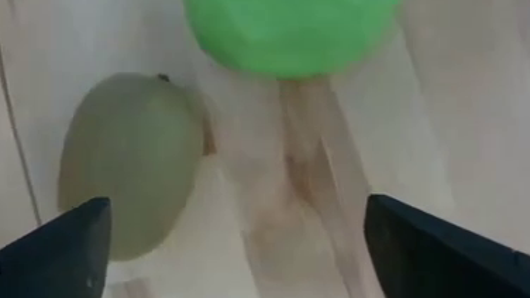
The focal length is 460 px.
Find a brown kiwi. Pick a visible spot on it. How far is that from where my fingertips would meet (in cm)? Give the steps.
Where the fingertips would meet: pixel (250, 221), depth: about 10.9 cm
Brown kiwi: pixel (131, 154), depth: about 16.5 cm
Forward = object depth - fingertip depth = 16.5 - 10.9 = 5.6 cm
Right of the fingertips: about -3.7 cm
Down from the fingertips: about -1.4 cm
Straight-line distance = sqrt(forward^2 + right^2 + down^2) = sqrt(5.6^2 + (-3.7)^2 + (-1.4)^2) = 6.9 cm
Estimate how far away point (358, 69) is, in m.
0.194
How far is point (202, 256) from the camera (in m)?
0.200
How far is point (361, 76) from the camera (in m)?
0.194
